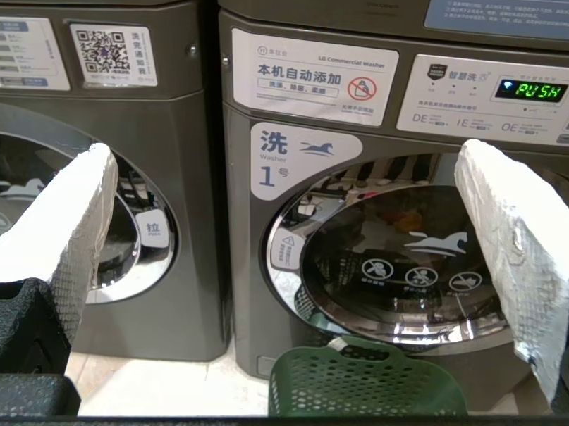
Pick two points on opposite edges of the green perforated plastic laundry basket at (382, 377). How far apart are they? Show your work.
Actual size ≈ 36.7 cm
Edge pixels: (270, 377), (453, 377)
Size in pixels = 453 − 270 = 183 px
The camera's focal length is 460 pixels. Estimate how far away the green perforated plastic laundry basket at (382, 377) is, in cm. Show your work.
Distance = focal length × actual size ÷ size in pixels = 460 × 36.7 ÷ 183 = 92.3 cm
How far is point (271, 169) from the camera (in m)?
0.671
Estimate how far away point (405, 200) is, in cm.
67.4
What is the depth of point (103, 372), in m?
1.221
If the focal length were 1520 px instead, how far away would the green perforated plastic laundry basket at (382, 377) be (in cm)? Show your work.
Distance = focal length × actual size ÷ size in pixels = 1520 × 36.7 ÷ 183 = 304.8 cm
